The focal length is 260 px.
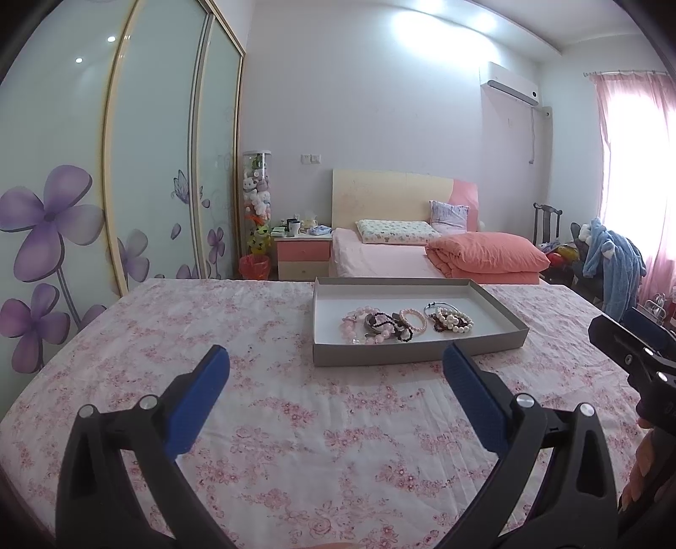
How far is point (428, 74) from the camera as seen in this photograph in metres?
1.911

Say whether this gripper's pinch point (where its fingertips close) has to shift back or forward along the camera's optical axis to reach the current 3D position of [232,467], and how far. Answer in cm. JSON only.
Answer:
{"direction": "forward", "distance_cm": 3.3}

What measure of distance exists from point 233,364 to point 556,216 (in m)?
3.213

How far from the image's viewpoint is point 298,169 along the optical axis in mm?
2209

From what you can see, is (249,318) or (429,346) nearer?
(429,346)

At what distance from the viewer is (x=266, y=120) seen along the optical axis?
201.4 cm

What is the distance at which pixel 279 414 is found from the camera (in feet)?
0.752

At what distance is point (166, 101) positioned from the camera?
2.904ft

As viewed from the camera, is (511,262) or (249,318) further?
(511,262)

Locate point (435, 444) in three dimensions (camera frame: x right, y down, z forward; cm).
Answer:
(9.3, 16.0, 19.3)

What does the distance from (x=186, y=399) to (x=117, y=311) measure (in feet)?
1.591

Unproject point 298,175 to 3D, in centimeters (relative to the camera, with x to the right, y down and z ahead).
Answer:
(-34.7, -91.3, 222.7)

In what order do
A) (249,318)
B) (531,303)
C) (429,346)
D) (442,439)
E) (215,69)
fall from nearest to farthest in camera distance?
1. (442,439)
2. (429,346)
3. (249,318)
4. (531,303)
5. (215,69)

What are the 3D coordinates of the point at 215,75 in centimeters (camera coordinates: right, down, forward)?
(-88.4, -145.8, 131.3)

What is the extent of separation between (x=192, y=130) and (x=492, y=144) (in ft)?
9.212

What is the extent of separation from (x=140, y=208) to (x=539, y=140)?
3879 millimetres

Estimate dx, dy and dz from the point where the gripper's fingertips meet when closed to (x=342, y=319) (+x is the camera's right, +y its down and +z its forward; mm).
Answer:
(8, 35, 276)

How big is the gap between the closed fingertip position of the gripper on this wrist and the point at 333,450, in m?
0.137

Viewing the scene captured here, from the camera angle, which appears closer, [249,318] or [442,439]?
[442,439]

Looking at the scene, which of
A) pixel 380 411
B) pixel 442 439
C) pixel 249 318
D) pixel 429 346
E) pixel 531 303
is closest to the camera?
pixel 442 439

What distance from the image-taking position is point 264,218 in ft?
7.046

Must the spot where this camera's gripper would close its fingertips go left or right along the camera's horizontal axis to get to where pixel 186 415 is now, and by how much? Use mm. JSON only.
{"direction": "left", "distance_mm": 49}

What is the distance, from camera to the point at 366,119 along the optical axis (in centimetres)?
208.0

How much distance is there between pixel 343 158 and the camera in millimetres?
2204

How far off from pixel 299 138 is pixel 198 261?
140.6 centimetres

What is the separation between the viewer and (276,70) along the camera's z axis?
1828mm

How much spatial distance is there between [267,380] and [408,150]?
2452 millimetres
